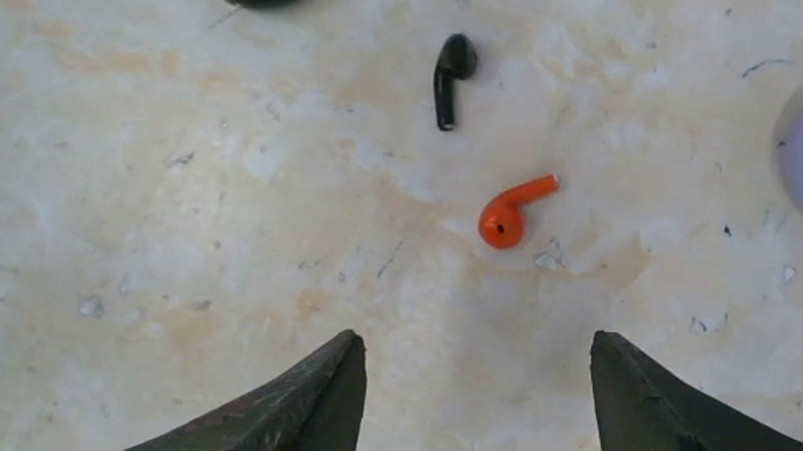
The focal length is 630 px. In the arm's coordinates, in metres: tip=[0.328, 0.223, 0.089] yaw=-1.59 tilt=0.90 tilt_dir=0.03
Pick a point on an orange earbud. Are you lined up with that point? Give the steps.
Orange earbud: at (503, 223)
Going straight down, the gripper lands at: (497, 323)
Gap right in the image ≈ 0.002 m
Gap up in the image ≈ 0.034 m
Image right, in the arm's axes = (cos(yaw), sin(yaw)) = (cos(-1.59), sin(-1.59)) = (-0.019, -1.000)
Image up, in the arm's axes = (-sin(yaw), cos(yaw)) = (1.000, -0.019)
Move = gap right · image right + gap up · image up = 0.002 · (-0.019, -1.000) + 0.034 · (1.000, -0.019) = (0.034, -0.003) m
Goal = tip + move = (0.328, 0.223) + (0.034, -0.003) = (0.362, 0.220) m
Distance to move = √(0.034² + (-0.003)²) = 0.034 m
Lined up (within 0.02 m)? 0.034 ≥ 0.02, so no
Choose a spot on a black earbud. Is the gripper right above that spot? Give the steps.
Black earbud: at (456, 63)
Going straight down, the gripper lands at: (497, 323)
Gap right in the image ≈ -0.014 m
Gap up in the image ≈ 0.088 m
Image right, in the arm's axes = (cos(yaw), sin(yaw)) = (cos(-1.59), sin(-1.59)) = (-0.019, -1.000)
Image up, in the arm's axes = (-sin(yaw), cos(yaw)) = (1.000, -0.019)
Move = gap right · image right + gap up · image up = -0.014 · (-0.019, -1.000) + 0.088 · (1.000, -0.019) = (0.088, 0.012) m
Goal = tip + move = (0.328, 0.223) + (0.088, 0.012) = (0.416, 0.235) m
Distance to move = √(0.088² + 0.012²) = 0.089 m
Lined up (within 0.02 m)? 0.089 ≥ 0.02, so no
